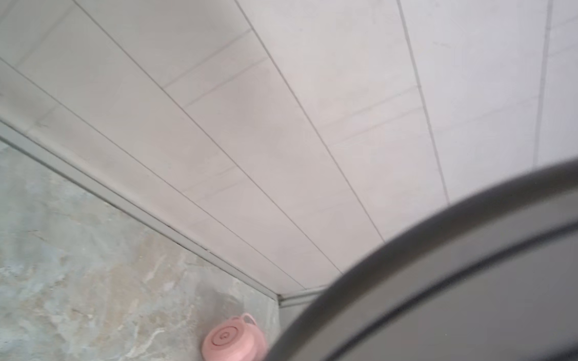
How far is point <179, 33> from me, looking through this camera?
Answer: Around 0.368 metres.
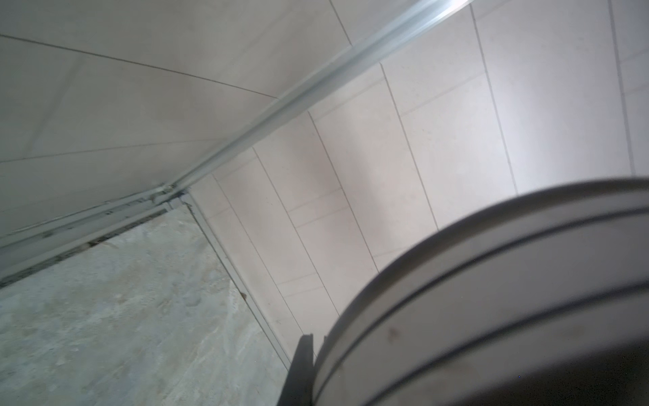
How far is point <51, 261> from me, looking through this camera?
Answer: Around 0.305 metres.
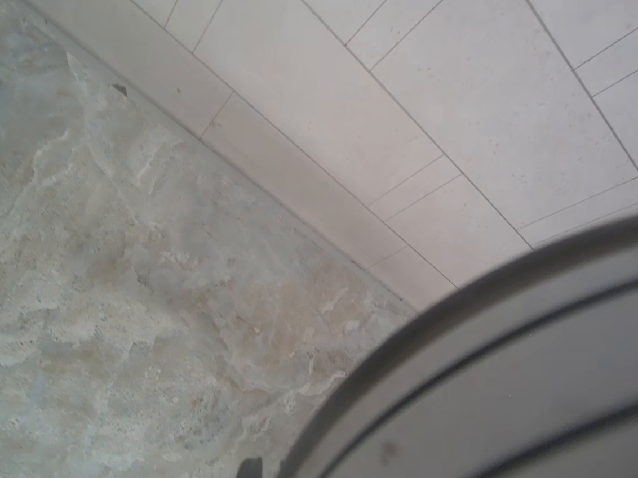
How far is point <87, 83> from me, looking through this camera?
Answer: Around 0.393 metres.
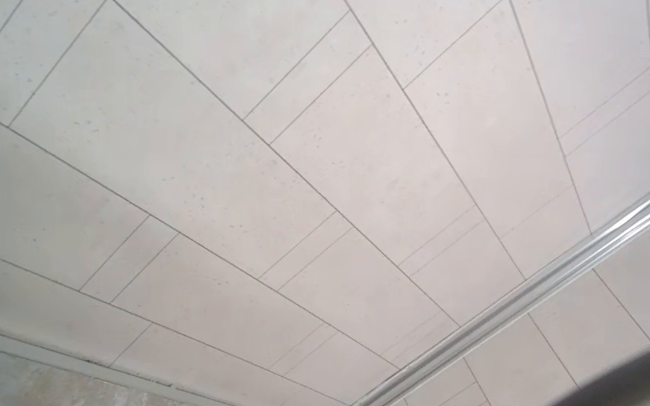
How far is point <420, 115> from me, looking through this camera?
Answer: Around 0.556 metres.
